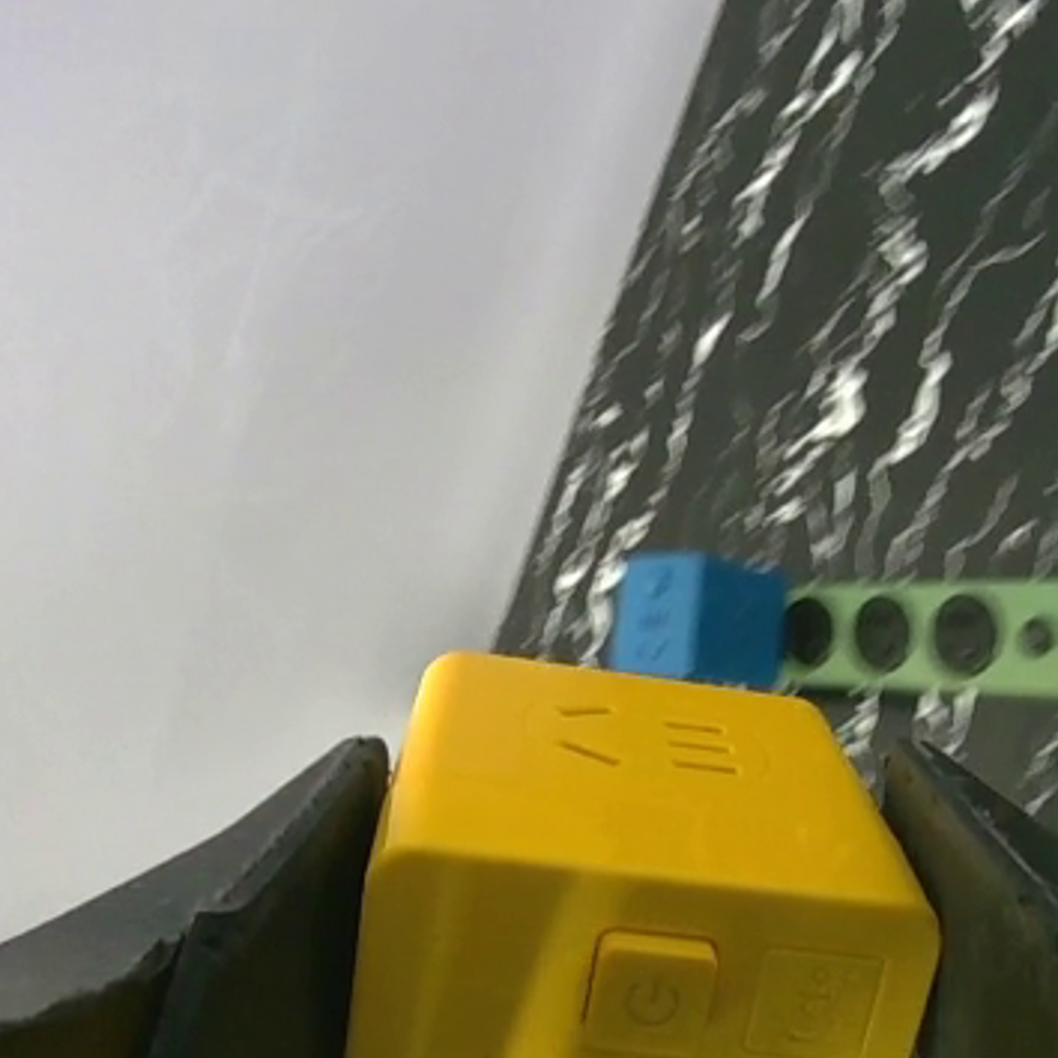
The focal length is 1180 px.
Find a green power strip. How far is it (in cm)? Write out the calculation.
Location: (993, 638)
Endpoints: (964, 688), (969, 583)
Size in the image = √((969 − 964)² + (688 − 583)²) = 105 px
True size ≈ 4.5 cm
Depth = focal length × true size ÷ size in the image = 1180 × 4.5 ÷ 105 = 50.6 cm
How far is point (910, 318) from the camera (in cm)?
58.3
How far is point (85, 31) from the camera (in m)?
0.62
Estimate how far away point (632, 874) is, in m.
0.10
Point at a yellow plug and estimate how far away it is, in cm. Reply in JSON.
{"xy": [650, 930], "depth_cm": 10.2}
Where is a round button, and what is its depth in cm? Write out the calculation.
Location: (883, 632)
Endpoints: (883, 596), (883, 670)
Size in the image = 670 − 596 = 74 px
True size ≈ 3.4 cm
Depth = focal length × true size ÷ size in the image = 1180 × 3.4 ÷ 74 = 54.2 cm
